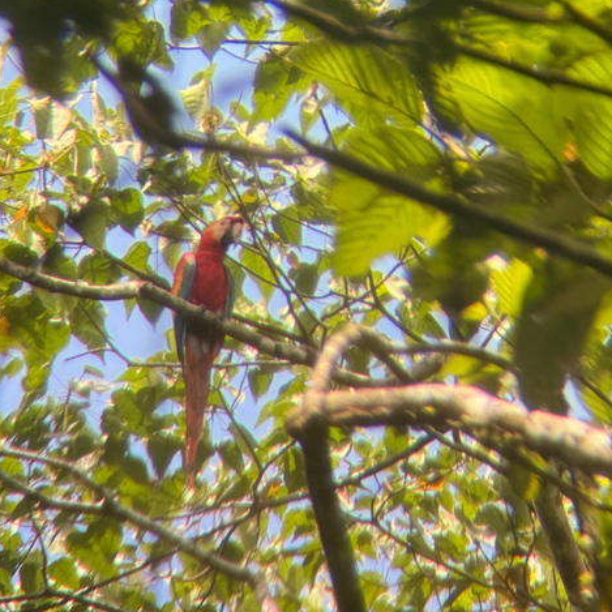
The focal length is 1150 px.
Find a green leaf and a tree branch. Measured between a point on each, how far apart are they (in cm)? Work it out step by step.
Green leaf: pixel (363, 80), depth ≈ 209.0 cm
Tree branch: pixel (155, 296), depth ≈ 373.0 cm
Difference across the image ≈ 58.2 cm
Depth difference = 373.0 − 209.0 = 164.0 cm
Total distance = √(difference across the image² + depth difference²) = √(58.2² + 164.0²) = 174.0 cm
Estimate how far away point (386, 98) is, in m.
2.101
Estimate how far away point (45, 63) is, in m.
1.872
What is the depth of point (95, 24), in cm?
192.1
